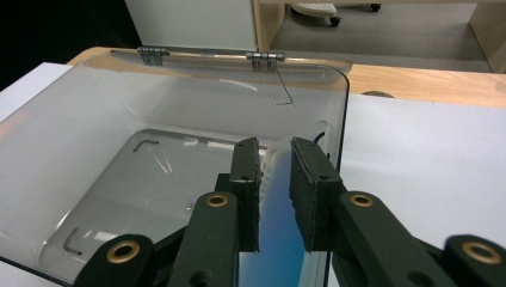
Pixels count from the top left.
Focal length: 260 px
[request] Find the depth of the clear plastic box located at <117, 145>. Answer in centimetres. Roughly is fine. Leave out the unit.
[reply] 29
